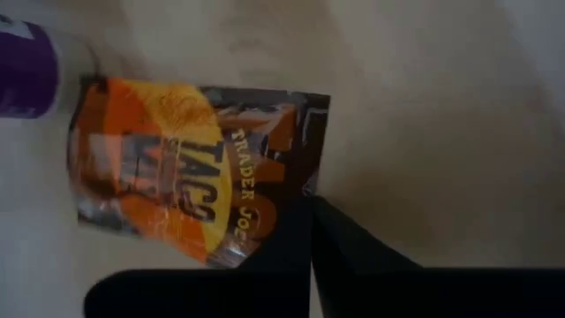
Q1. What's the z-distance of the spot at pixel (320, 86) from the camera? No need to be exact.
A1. approximately 4in

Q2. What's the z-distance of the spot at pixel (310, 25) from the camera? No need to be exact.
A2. approximately 4in

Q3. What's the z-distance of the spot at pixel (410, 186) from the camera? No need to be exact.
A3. approximately 4in

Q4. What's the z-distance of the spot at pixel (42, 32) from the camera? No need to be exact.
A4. approximately 5in

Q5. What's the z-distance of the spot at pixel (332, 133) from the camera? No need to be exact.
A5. approximately 4in

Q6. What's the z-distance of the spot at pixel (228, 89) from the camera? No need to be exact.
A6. approximately 5in

